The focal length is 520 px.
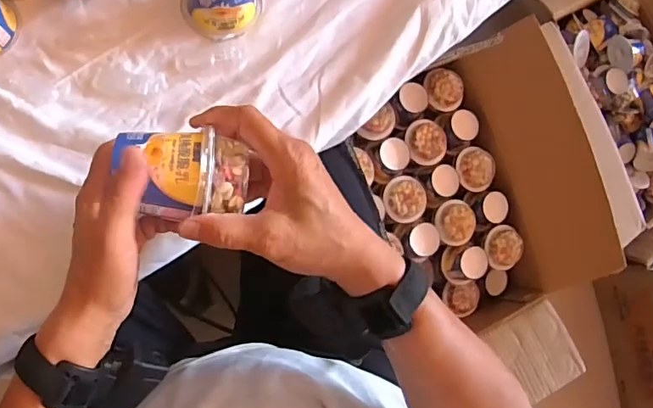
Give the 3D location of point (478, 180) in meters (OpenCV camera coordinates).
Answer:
(0.245, -0.035, 0.806)

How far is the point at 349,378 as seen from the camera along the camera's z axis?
0.437m

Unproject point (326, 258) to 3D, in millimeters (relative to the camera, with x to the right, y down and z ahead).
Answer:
(0, 32, 315)

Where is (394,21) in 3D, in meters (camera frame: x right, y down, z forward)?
(0.066, -0.156, 0.437)

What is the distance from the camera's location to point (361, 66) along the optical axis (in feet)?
1.390

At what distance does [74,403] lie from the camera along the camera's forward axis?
0.279 meters

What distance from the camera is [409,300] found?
323 mm

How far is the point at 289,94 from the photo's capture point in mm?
413

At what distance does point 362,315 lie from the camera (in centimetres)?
34.5

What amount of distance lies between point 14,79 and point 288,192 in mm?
266

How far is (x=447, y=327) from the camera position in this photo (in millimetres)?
339

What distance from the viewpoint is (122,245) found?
0.895 feet

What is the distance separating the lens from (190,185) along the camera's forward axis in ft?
0.968

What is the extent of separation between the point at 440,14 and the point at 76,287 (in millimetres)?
363
